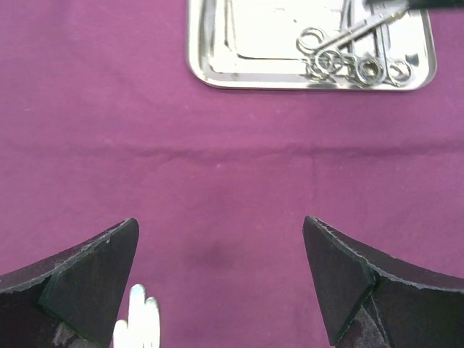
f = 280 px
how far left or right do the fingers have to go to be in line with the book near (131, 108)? not in frame
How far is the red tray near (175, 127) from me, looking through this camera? not in this picture
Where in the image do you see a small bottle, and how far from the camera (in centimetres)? not visible
Where in the image do you see the tray, and how far from the camera (in centimetres)? (246, 37), 27.7 centimetres
